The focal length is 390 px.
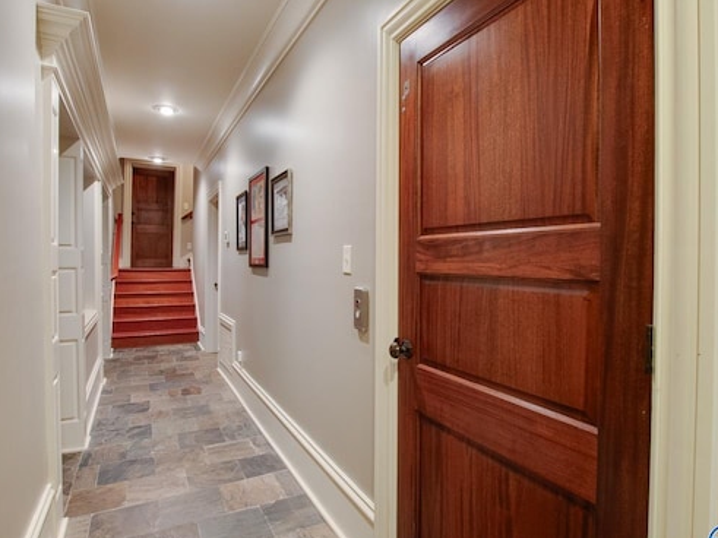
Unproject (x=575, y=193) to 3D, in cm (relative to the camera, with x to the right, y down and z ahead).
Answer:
(45, -16, 78)

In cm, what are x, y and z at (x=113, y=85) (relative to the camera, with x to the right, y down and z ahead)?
(-213, -161, 353)

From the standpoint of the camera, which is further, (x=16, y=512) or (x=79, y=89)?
(x=79, y=89)

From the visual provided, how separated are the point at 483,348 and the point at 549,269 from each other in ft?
0.96

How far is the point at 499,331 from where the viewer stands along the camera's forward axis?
0.96m

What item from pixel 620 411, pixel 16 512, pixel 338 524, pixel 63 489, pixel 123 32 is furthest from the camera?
pixel 123 32

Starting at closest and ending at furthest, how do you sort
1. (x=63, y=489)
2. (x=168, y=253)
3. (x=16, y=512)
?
1. (x=16, y=512)
2. (x=63, y=489)
3. (x=168, y=253)

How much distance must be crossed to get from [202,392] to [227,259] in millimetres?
1346

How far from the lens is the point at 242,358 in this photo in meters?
3.58

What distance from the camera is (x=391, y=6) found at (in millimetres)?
1395

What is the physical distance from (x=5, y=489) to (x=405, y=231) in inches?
55.4

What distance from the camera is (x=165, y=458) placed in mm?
2494

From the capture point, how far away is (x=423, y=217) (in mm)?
1219

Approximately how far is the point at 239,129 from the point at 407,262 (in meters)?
2.96

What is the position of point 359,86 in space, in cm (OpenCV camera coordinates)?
(0, -76, 161)

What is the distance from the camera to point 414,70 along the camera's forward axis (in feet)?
4.09

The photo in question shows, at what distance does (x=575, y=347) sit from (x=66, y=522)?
2.31m

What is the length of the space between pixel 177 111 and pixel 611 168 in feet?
14.5

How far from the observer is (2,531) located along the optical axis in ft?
3.86

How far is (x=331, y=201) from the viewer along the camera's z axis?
6.04 feet

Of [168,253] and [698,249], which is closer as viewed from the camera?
[698,249]

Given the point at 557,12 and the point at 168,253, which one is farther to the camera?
the point at 168,253

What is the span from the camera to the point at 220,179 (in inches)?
179
